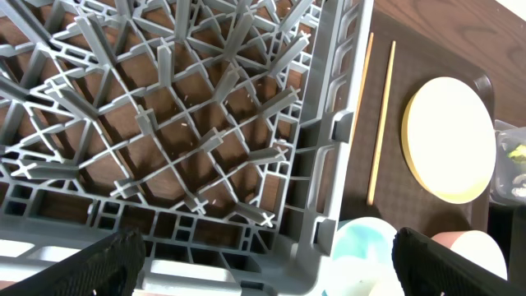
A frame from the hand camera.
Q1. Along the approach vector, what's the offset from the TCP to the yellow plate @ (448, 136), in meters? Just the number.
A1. 0.305

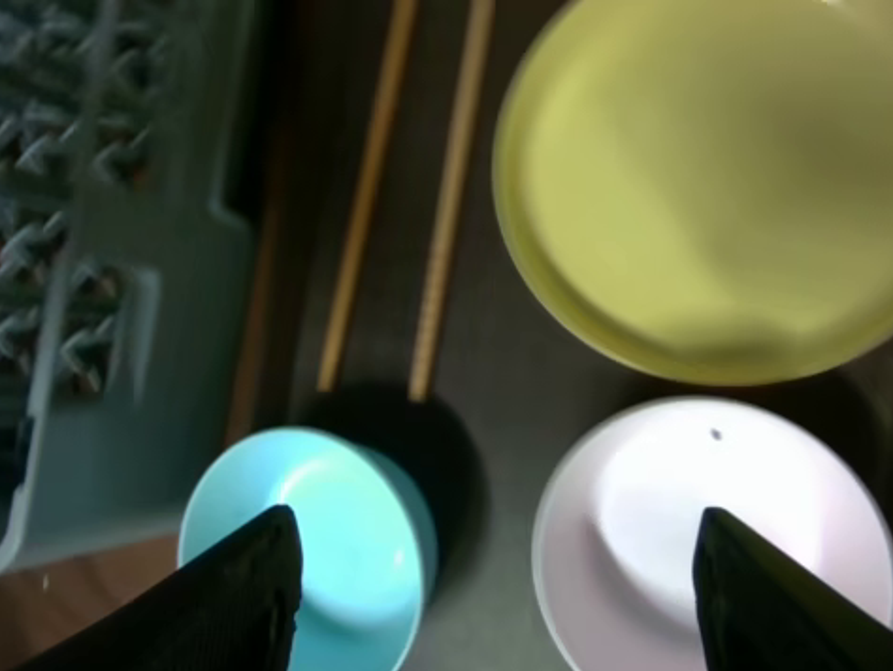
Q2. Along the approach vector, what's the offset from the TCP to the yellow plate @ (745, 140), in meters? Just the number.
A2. 0.200

